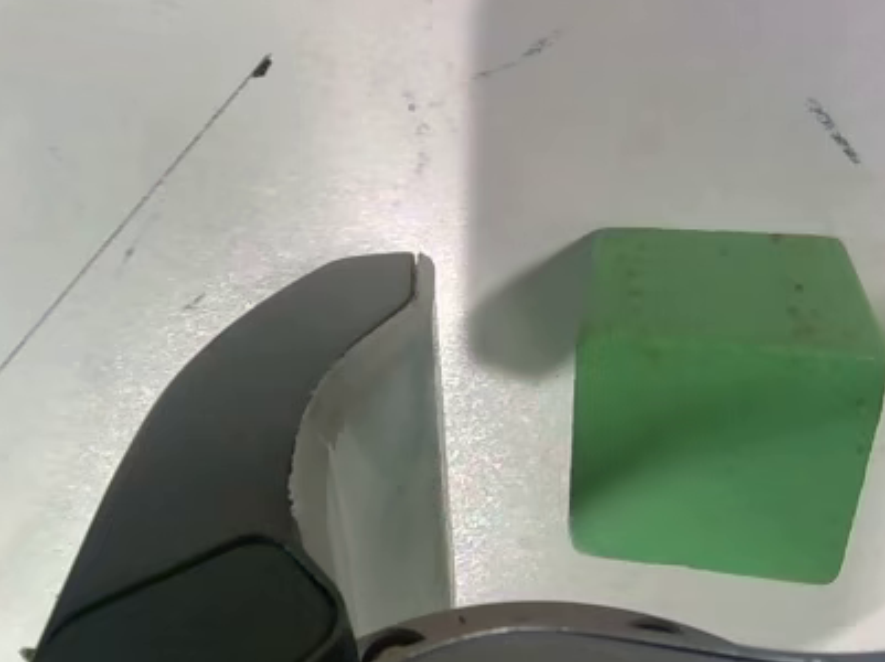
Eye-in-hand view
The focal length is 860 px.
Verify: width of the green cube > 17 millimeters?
Yes
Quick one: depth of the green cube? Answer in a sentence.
It's roughly 111 millimeters from the lens.
